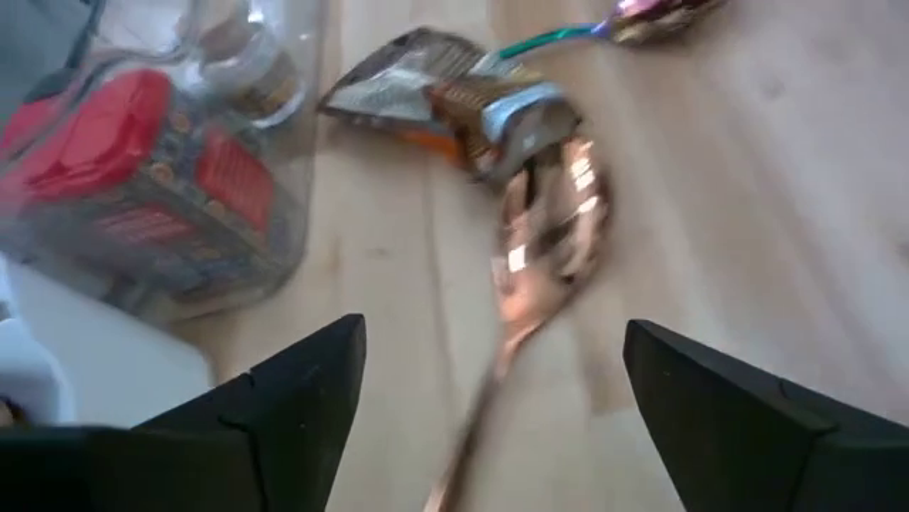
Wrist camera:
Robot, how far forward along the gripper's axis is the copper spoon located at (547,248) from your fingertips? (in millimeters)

The copper spoon located at (547,248) is 50 mm ahead.

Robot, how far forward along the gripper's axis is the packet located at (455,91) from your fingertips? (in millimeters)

The packet located at (455,91) is 95 mm ahead.

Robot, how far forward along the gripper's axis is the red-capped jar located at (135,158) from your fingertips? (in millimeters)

The red-capped jar located at (135,158) is 48 mm ahead.

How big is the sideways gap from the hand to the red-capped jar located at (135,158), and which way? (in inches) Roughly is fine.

4 in left, approximately.

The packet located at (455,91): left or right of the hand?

Left, judging by the image.

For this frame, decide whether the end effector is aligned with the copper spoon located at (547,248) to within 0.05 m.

Yes.

